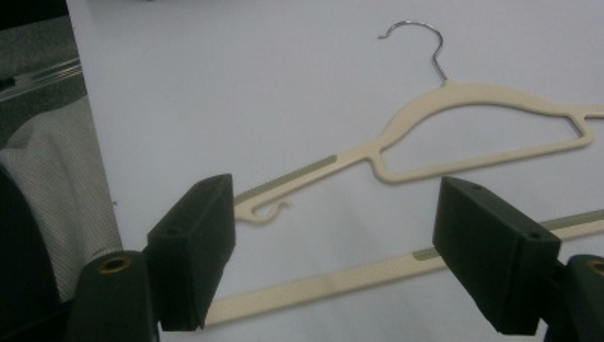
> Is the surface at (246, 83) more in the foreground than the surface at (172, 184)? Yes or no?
no
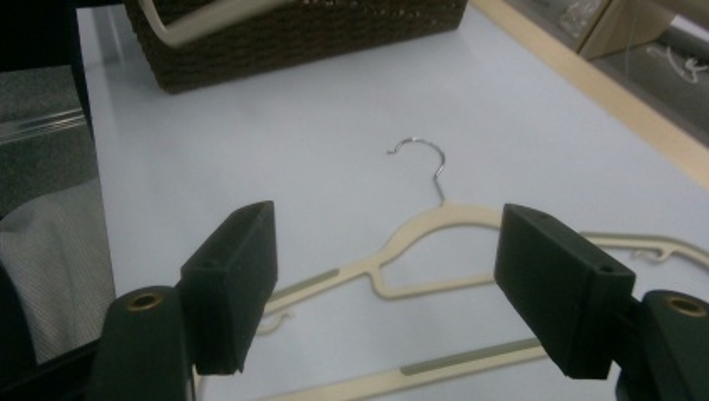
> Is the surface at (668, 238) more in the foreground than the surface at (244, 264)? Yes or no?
no
